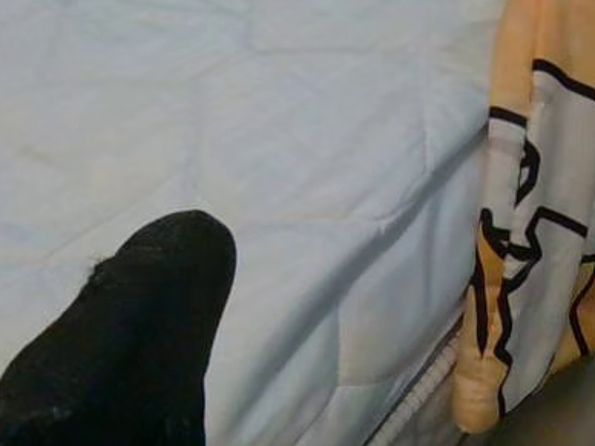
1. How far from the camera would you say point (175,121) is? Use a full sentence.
From the lens, point (175,121) is about 33.8 cm away.
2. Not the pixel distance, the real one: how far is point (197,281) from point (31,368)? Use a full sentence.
The distance from point (197,281) to point (31,368) is 2.6 cm.
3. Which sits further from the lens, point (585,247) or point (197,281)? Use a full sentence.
Of point (197,281) and point (585,247), the more remote from the camera is point (585,247).
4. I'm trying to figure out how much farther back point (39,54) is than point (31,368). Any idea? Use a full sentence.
The additional distance from the camera to point (39,54), beyond point (31,368), is 31.4 cm.
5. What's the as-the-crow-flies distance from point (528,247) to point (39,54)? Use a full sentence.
The 3D distance between point (528,247) and point (39,54) comes to 29.8 cm.
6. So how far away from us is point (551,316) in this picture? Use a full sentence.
The range from the camera to point (551,316) is 36.0 cm.
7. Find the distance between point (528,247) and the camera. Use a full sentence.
In this image, the depth of point (528,247) is roughly 32.7 cm.
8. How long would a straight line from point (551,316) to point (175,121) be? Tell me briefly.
Straight-line distance, point (551,316) to point (175,121): 24.0 cm.
